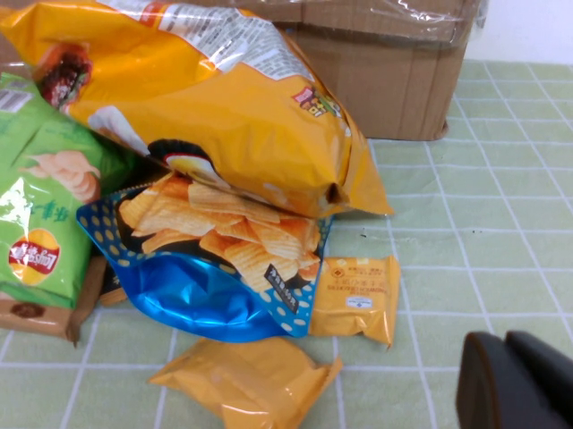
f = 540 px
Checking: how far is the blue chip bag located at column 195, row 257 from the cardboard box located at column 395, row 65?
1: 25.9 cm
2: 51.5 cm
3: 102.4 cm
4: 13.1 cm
1
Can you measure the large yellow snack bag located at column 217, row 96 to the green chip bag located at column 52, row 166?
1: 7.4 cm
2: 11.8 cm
2
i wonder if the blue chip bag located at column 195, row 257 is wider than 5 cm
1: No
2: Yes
2
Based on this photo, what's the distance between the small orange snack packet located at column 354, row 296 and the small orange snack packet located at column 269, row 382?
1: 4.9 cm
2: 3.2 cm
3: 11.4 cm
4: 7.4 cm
4
